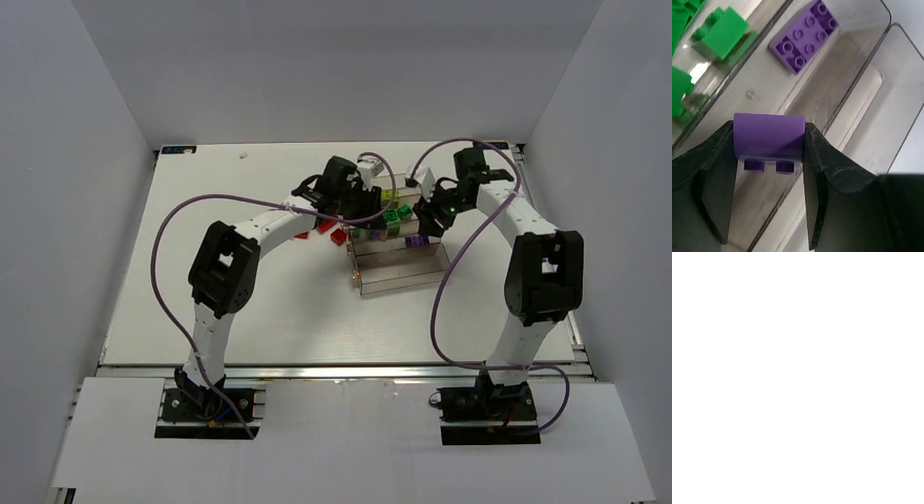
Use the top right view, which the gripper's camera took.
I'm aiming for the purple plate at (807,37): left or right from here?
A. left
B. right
B. right
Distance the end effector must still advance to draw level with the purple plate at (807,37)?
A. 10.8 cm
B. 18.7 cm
A. 10.8 cm
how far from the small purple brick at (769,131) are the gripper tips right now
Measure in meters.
0.020 m
